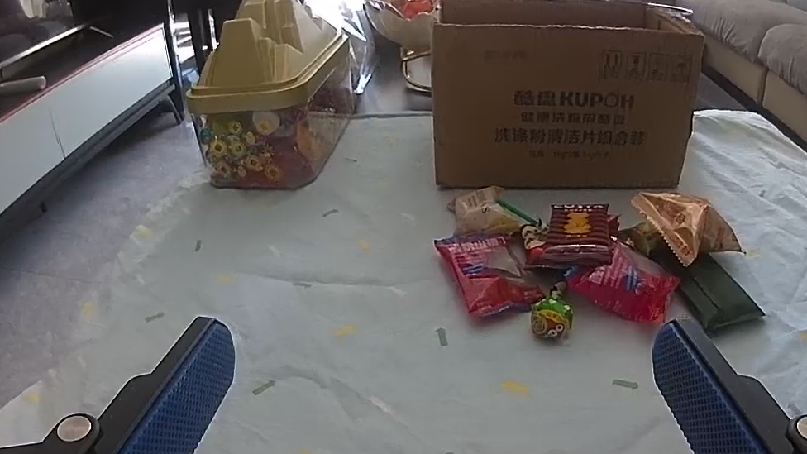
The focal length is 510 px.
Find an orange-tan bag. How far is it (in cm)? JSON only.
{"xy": [684, 227], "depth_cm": 32.6}
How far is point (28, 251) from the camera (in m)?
1.04
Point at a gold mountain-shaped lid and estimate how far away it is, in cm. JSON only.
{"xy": [270, 45], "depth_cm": 43.7}
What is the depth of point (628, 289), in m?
0.30
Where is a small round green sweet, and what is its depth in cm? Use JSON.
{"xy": [551, 320], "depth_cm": 28.9}
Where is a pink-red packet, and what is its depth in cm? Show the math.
Pixel: (623, 280)
Opposite edges: (608, 313), (643, 257)
Span in pixels = √((643 - 608)² + (313 - 257)²) = 66 px
Actual span ≈ 4.2 cm
Distance from the camera = focal length × actual span / span in pixels = 510 × 4.2 / 66 = 32.5 cm
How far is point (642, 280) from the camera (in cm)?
29.5
